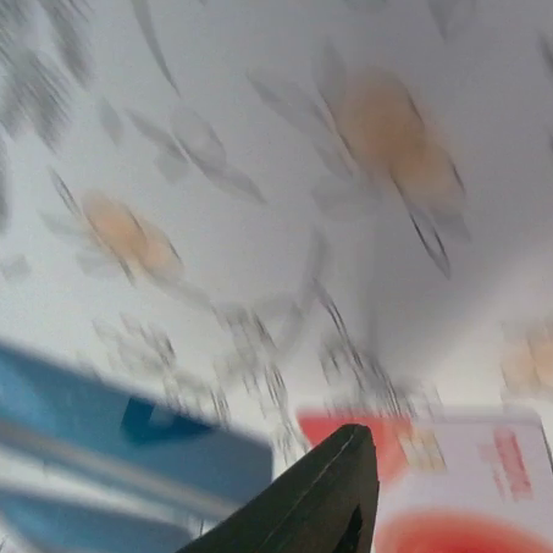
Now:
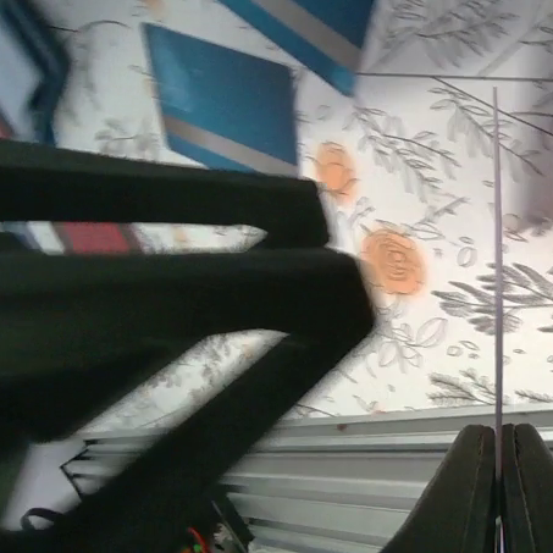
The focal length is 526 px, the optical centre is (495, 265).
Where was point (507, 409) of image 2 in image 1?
out of view
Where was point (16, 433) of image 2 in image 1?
moved
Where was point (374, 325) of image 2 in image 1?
moved
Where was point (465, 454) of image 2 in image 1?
on the gripper
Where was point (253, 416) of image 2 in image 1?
moved
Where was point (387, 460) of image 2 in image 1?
out of view
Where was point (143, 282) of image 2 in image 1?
moved
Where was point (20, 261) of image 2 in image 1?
moved
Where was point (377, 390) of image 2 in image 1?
out of view
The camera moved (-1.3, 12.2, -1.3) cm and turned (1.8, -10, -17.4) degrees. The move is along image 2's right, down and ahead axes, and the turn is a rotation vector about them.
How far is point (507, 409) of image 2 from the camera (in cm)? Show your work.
Match in image 1: out of view, so can't triangulate
Depth ≈ 19.8 cm
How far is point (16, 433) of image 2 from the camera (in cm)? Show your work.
Match in image 1: it moved, so can't triangulate
Depth ≈ 10.7 cm
